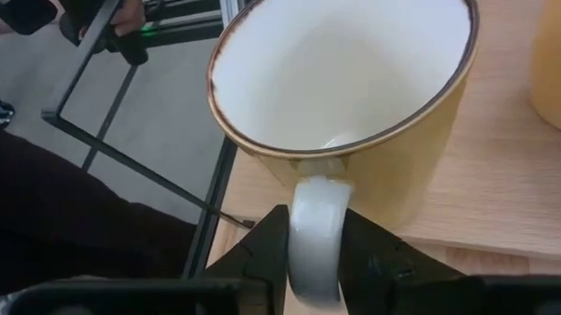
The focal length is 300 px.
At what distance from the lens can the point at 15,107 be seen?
7.551ft

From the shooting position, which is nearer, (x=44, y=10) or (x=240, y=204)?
(x=240, y=204)

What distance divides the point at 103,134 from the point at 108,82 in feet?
1.39

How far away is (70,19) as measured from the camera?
0.27 meters

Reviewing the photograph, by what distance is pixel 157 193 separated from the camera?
1455 millimetres

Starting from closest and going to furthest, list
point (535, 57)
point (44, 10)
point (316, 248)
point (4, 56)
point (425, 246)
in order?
point (316, 248), point (535, 57), point (425, 246), point (44, 10), point (4, 56)

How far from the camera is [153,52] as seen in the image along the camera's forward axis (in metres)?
1.96

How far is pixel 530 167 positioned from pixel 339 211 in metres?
0.14

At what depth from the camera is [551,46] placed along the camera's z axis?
13.5cm

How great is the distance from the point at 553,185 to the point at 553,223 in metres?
0.02

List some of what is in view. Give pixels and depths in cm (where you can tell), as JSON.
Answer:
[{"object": "pale wooden shelf board", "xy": [502, 181], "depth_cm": 17.0}, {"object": "large cream ceramic mug", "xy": [353, 97]}]

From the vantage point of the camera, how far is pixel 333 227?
0.09 m

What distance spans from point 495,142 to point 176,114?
5.346 ft

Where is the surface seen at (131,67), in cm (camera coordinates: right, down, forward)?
(-98.1, -59.2, 198.3)

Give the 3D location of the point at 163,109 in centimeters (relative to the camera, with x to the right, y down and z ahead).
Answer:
(-65.2, -26.8, 169.0)

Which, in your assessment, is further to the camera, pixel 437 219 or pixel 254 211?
pixel 254 211

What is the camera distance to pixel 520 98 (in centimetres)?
18.6

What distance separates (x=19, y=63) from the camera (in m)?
2.60
